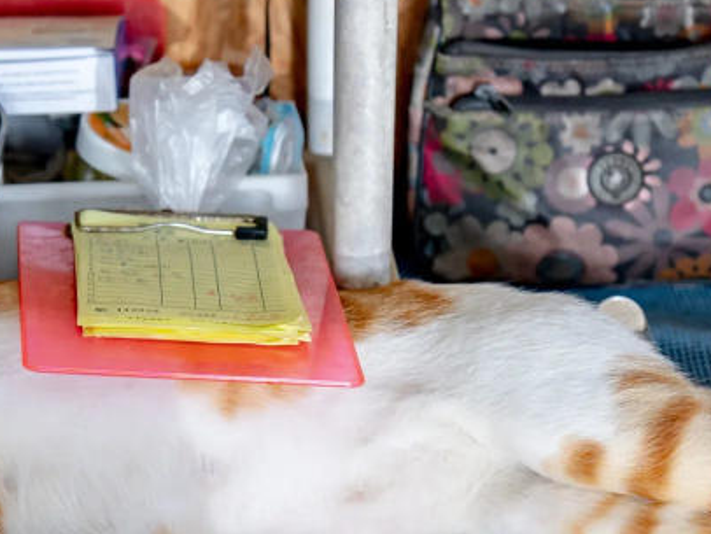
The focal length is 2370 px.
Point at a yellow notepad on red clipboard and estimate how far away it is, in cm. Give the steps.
Pixel: (184, 279)
Edges: (76, 263), (300, 296)
Apparent size = √((300 − 76)² + (296 − 263)²) = 226 px
True size ≈ 9.4 cm
Distance = focal length × true size ÷ apparent size = 2370 × 9.4 ÷ 226 = 98.6 cm
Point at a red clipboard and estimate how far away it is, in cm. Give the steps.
Pixel: (174, 356)
Edges: (23, 307), (352, 345)
Apparent size = √((352 − 23)² + (345 − 307)²) = 331 px
True size ≈ 13.1 cm
Distance = focal length × true size ÷ apparent size = 2370 × 13.1 ÷ 331 = 93.8 cm
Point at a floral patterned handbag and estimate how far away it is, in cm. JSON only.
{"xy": [622, 130], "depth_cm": 114.9}
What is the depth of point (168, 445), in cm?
94.5
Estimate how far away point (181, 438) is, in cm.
94.6
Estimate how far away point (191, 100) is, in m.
1.094
